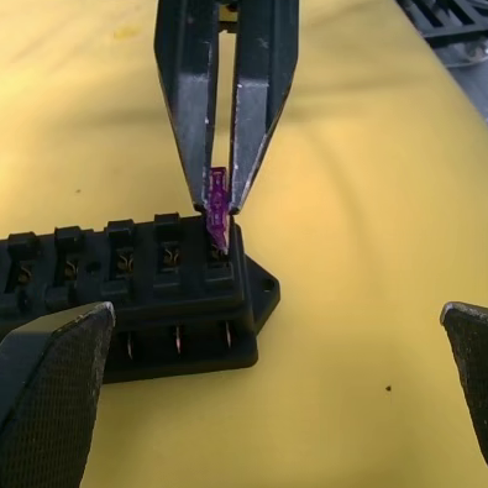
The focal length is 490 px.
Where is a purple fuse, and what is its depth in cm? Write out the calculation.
Location: (220, 211)
Opposite edges: (218, 167), (218, 248)
Span in pixels = 248 - 167 = 81 px
Actual span: about 2.3 cm
Distance from the camera = focal length * actual span / span in pixels = 490 * 2.3 / 81 = 13.9 cm
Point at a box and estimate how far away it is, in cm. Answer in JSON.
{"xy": [109, 293], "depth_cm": 13.6}
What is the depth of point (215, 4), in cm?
12.8
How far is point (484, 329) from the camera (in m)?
0.087
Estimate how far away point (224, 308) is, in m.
0.135
